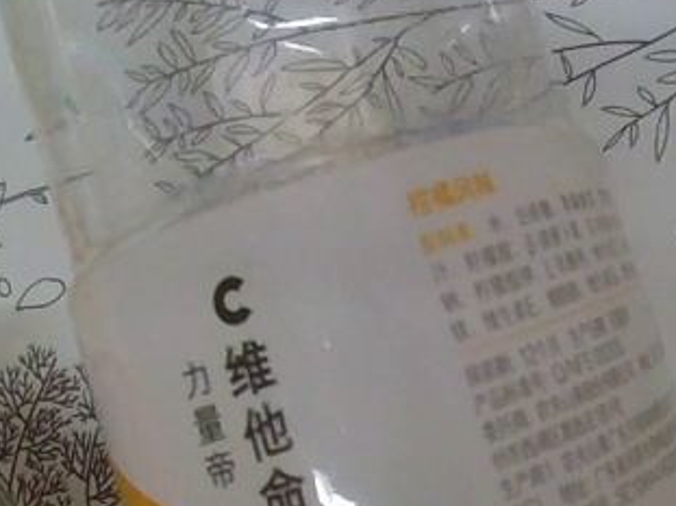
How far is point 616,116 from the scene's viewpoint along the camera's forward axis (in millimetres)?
141

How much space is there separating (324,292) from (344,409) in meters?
0.010

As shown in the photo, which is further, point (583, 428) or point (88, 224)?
point (88, 224)

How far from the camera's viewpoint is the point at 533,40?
0.145m

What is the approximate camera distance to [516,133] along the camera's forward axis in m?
0.084

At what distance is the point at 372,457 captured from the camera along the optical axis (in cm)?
7.3

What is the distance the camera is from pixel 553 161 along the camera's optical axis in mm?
84

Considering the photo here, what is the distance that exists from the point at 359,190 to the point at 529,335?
0.020 m

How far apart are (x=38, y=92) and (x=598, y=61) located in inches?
3.78

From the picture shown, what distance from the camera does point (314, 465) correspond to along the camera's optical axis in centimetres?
7.4

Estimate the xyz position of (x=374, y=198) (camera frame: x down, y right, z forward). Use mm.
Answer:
(-5, 4, 78)

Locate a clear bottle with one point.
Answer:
(398, 448)

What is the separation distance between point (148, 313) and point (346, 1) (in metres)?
0.086

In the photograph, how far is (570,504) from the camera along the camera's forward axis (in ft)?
0.232

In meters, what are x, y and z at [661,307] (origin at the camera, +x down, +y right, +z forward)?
(0.009, 0.054, 0.135)

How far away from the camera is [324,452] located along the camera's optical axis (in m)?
0.074

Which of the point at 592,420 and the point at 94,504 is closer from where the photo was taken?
the point at 592,420

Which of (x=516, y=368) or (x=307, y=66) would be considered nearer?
(x=516, y=368)
